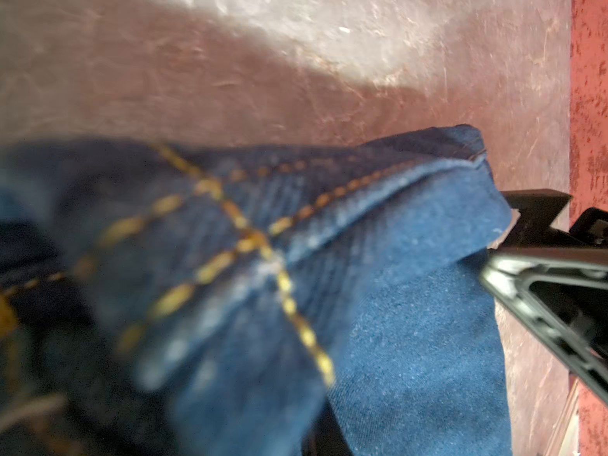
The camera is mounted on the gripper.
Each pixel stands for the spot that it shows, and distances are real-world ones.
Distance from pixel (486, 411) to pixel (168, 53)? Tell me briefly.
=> 9.4 inches
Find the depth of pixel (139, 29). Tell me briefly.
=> Estimated at 3.1 inches.
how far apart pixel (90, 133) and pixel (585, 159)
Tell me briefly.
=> 27.9 inches
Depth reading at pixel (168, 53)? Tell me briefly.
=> Estimated at 3.4 inches.
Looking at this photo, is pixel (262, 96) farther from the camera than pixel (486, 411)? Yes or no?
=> No.
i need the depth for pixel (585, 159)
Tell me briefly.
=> Close to 19.5 inches.
